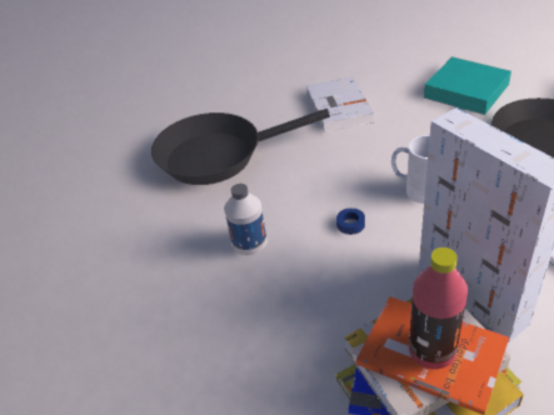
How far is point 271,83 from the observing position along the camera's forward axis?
1585 millimetres

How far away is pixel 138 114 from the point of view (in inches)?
60.30

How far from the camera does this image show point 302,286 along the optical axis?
1047mm

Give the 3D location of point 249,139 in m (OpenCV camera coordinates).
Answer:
(-0.063, -0.157, 1.370)

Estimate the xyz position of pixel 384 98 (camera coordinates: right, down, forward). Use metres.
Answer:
(0.272, -0.277, 1.477)

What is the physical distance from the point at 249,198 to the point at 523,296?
489mm

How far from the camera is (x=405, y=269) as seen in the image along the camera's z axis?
105.0 cm

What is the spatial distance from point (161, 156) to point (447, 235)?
699 mm

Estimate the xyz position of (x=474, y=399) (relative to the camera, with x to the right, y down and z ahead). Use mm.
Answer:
(256, 249, 745)

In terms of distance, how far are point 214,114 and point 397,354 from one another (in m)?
0.807

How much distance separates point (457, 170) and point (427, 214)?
128 millimetres

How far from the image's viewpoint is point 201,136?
142.1 cm

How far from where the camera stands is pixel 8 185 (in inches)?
53.55

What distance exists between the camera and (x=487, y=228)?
2.725 ft

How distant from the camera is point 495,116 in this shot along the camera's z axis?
1299 mm

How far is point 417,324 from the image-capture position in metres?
0.745
